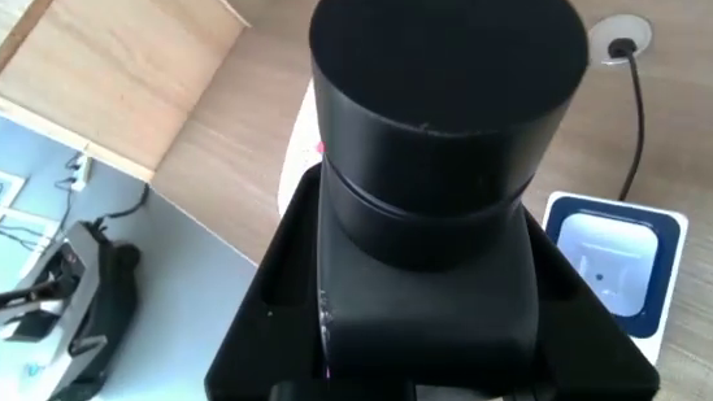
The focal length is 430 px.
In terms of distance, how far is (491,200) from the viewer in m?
0.057

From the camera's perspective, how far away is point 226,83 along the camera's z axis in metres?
0.749

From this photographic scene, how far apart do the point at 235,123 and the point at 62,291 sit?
139.0cm

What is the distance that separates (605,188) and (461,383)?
15.12 inches

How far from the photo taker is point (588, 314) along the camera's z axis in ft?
0.255

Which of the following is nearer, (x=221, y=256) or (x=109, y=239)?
(x=221, y=256)

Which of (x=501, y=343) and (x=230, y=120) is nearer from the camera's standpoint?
(x=501, y=343)

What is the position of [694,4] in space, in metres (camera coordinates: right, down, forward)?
(0.336, -0.195, 0.411)

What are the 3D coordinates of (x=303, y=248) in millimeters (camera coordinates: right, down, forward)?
(-12, 10, 93)

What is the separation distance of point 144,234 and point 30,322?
55.5 cm

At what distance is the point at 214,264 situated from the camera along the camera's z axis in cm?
154.6

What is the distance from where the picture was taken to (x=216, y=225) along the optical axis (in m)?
0.634

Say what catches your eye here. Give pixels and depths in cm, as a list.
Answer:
- black bottle (434,187): 5.3 cm
- white scanner (616,270): 30.3 cm

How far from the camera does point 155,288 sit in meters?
1.653

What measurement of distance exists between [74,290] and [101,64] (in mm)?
1323

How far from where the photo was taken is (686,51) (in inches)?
15.77

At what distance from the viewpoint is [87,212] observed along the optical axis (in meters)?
2.080

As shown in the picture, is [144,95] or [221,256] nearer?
[144,95]
